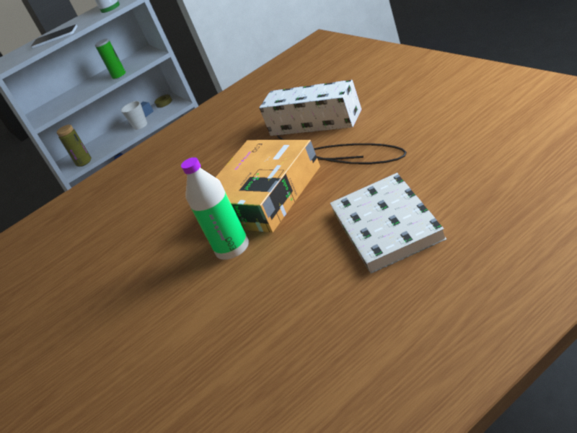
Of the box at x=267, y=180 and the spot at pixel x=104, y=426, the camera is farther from the box at x=267, y=180.
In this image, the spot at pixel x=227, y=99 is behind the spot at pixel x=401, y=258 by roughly 2 ft.
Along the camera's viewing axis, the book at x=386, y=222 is 4 ft out.
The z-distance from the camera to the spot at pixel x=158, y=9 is 17 ft.
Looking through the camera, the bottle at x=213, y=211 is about 4 ft away.
